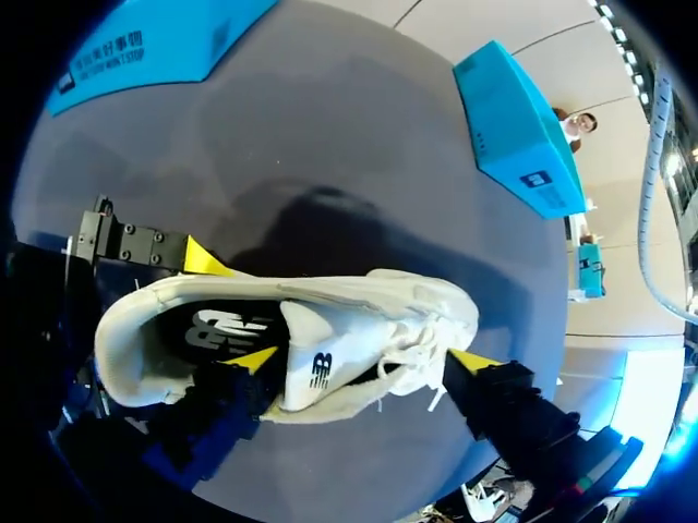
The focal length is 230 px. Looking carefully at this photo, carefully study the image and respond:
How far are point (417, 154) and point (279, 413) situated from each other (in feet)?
0.965

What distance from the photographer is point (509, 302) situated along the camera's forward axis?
1.142 feet

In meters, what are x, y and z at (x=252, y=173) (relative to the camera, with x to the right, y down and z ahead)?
(-0.098, -0.082, 0.171)

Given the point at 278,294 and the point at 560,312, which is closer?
the point at 278,294

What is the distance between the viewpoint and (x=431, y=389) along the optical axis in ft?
0.820

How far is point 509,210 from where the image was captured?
1.212ft

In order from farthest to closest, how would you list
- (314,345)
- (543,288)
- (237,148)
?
(543,288)
(237,148)
(314,345)

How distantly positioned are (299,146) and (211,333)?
0.583 feet

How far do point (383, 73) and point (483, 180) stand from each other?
0.237 meters

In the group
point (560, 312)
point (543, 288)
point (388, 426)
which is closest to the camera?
point (388, 426)

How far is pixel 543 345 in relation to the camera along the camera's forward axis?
17.85 inches

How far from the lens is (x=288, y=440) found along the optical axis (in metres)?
0.168

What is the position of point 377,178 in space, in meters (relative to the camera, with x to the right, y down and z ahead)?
(0.014, -0.095, 0.230)

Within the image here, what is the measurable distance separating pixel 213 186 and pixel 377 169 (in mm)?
165

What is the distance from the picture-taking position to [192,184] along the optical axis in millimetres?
145

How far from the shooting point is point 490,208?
0.331 meters

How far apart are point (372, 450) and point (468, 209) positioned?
1.125 ft

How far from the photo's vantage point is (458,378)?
0.089 meters

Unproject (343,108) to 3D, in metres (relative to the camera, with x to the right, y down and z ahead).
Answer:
(-0.025, -0.181, 0.215)

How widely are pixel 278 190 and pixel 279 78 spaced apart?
147mm

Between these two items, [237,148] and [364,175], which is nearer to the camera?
[237,148]

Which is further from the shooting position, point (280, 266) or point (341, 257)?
point (341, 257)

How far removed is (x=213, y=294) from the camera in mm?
100
